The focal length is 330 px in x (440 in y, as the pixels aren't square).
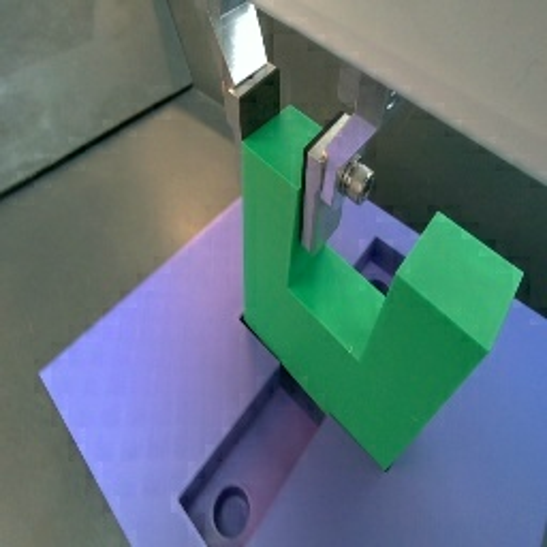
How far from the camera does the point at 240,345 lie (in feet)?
0.655

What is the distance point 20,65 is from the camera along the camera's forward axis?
35.9cm

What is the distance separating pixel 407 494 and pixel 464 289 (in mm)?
94

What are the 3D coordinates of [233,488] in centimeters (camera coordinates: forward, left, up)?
(17.9, 1.8, -8.7)

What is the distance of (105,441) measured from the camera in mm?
169

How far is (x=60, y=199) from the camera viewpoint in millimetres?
346

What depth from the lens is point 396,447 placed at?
0.149 meters

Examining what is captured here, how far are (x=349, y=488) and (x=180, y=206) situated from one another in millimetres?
259

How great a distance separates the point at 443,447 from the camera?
0.170m

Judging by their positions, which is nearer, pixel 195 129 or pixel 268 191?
pixel 268 191

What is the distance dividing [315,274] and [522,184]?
0.206 m

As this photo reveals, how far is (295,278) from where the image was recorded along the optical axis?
15.8cm

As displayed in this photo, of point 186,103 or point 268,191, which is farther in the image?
point 186,103

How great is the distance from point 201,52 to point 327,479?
0.419 m

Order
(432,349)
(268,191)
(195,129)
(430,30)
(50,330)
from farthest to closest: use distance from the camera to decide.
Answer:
(195,129) → (50,330) → (268,191) → (432,349) → (430,30)

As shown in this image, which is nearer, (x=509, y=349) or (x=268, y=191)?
(x=268, y=191)

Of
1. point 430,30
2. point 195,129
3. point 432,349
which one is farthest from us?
point 195,129

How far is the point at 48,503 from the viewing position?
203 millimetres

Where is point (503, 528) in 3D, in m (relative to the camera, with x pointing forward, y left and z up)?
(0.152, -0.108, -0.088)

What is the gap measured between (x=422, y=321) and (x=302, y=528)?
9.4 centimetres

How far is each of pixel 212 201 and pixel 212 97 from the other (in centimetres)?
16.3

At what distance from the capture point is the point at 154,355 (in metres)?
0.195

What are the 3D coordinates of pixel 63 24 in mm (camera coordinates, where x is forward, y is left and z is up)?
(385, 238, 218)
